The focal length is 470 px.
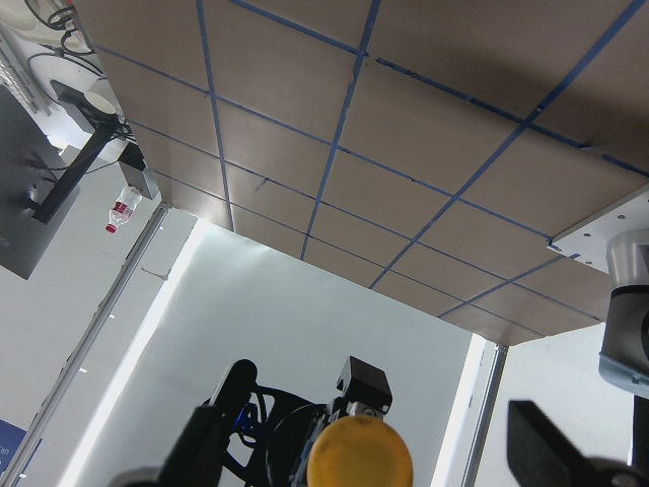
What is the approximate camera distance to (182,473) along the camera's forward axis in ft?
0.360

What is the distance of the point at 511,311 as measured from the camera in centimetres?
124.3

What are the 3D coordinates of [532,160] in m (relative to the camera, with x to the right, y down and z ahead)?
(0.302, -0.121, 0.690)

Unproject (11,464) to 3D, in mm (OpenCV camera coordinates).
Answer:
(-815, 571, 1209)

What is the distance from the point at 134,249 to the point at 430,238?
2.967ft

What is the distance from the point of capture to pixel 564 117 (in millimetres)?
594

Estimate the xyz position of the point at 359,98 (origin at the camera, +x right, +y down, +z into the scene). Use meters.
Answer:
(0.049, -0.218, 0.710)

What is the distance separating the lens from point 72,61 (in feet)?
3.440

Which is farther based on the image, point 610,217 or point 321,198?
point 321,198

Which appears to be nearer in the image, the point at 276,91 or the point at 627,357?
the point at 627,357

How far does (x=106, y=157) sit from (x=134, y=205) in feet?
0.572

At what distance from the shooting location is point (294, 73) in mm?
713

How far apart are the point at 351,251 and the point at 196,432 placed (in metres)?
1.158

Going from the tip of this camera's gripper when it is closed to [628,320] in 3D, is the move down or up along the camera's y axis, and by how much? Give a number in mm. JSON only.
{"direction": "down", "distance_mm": 52}

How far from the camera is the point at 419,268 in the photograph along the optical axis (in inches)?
47.69

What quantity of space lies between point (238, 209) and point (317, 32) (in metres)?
0.747

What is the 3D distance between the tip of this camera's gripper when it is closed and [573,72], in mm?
523

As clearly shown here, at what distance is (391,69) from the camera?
63.3cm

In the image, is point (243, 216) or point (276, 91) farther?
point (243, 216)

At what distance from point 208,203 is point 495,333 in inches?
37.18

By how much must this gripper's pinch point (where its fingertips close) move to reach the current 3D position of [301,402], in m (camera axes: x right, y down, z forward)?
(-0.031, 0.063, 0.199)

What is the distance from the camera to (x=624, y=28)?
0.466m

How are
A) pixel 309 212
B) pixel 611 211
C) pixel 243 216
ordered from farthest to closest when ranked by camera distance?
pixel 243 216 > pixel 309 212 > pixel 611 211

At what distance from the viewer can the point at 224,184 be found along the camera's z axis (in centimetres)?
119.7

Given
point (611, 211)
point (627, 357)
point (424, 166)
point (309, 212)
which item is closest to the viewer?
point (627, 357)

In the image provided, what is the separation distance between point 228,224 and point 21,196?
544mm

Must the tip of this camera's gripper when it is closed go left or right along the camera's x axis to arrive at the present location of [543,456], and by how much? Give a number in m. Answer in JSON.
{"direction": "right", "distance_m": 0.044}
